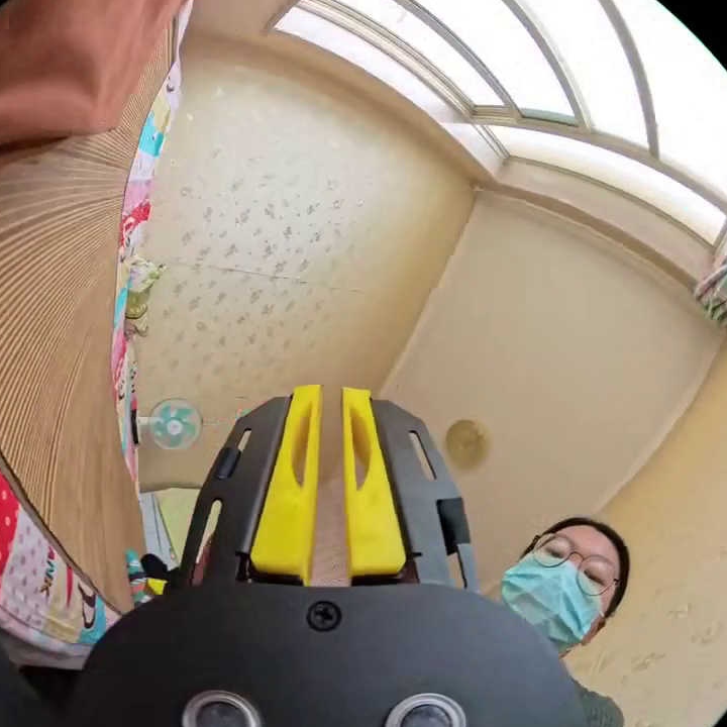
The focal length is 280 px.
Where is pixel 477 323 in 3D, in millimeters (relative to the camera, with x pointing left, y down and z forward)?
(-1133, -411, 2741)

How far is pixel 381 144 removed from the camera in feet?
6.160

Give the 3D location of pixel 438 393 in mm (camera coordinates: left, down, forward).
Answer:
(-805, 304, 2983)

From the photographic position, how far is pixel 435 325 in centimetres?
308.4

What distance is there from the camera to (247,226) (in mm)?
1710

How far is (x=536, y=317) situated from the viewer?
2.313 metres

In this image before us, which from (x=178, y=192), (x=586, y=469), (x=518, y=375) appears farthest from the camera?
(x=518, y=375)

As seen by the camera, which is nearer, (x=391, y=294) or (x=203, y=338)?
(x=203, y=338)

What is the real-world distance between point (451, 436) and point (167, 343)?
2.722 meters

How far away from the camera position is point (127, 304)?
122.2 cm

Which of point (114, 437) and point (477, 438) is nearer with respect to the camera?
point (114, 437)

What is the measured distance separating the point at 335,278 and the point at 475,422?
186.9cm

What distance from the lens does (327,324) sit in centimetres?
254.3

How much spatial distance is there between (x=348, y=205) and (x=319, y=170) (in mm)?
368

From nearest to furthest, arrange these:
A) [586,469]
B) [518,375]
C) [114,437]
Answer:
[114,437]
[586,469]
[518,375]

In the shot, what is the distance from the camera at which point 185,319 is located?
1.771 meters

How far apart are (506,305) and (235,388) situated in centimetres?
260.6

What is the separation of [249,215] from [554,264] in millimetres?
2502

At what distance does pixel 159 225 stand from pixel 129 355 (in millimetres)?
849

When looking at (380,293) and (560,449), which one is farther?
(380,293)

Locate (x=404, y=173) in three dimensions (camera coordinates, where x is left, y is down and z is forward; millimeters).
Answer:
(-370, -1606, 2129)

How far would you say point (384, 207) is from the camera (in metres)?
2.218

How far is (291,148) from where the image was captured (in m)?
1.568
